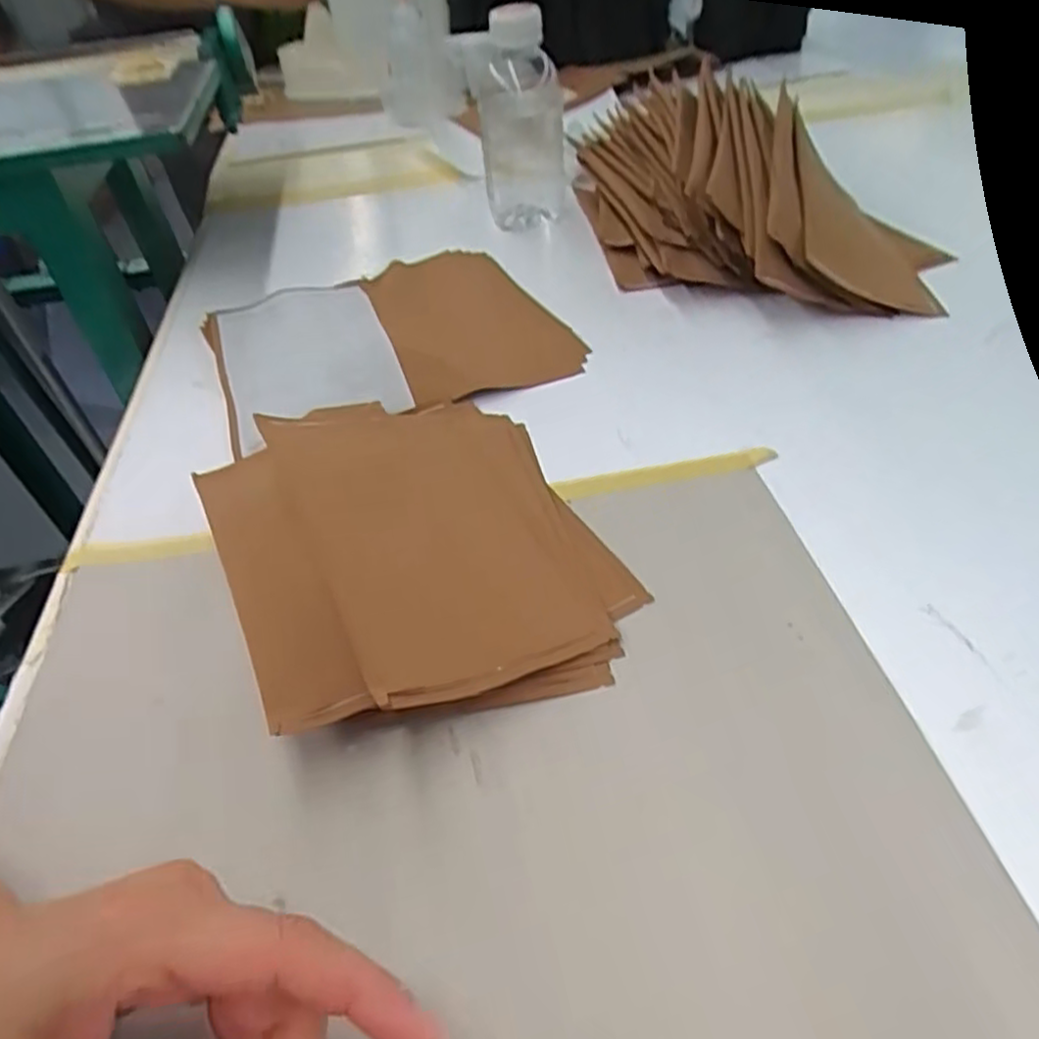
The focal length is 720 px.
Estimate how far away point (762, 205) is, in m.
0.493
